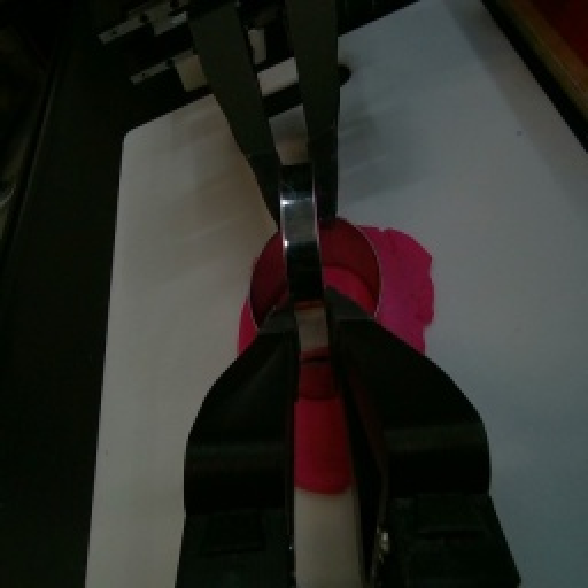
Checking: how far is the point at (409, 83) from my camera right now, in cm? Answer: 26.6 cm.
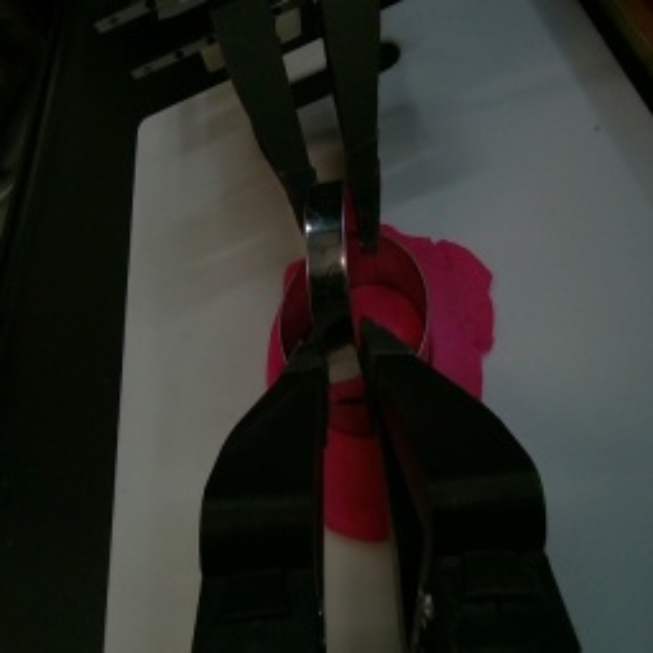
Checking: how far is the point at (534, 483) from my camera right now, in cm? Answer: 7.2 cm.
